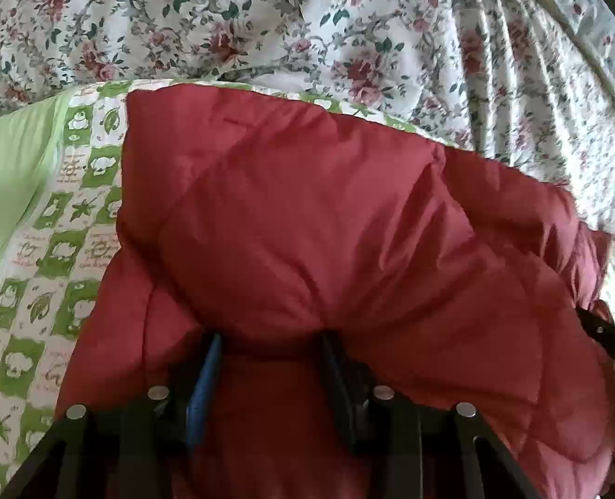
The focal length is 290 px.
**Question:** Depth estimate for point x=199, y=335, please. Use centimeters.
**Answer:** 10

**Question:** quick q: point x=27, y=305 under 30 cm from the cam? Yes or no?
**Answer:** yes

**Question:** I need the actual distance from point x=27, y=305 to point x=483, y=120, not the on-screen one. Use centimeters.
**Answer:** 47

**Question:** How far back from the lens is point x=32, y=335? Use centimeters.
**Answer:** 12

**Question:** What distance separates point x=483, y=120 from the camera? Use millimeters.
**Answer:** 264

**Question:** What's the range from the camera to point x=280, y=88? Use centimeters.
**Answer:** 24

